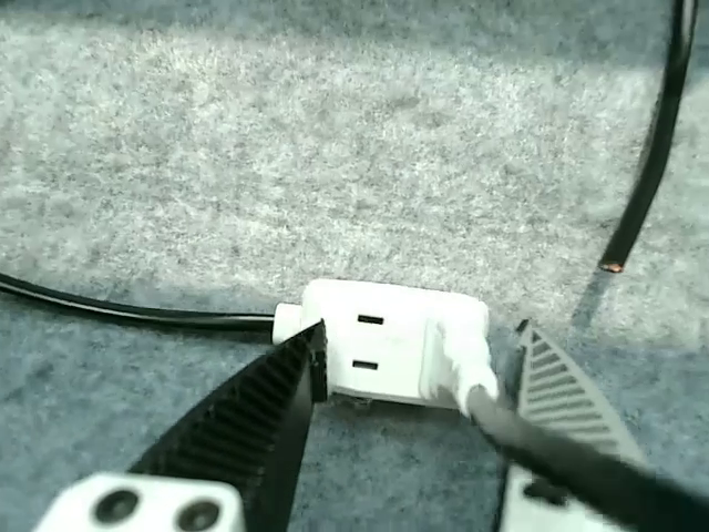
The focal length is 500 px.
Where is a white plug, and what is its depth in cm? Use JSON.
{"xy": [404, 344], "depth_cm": 13.0}
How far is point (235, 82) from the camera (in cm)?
14.7
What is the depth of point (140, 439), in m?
0.147
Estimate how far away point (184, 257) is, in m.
0.147
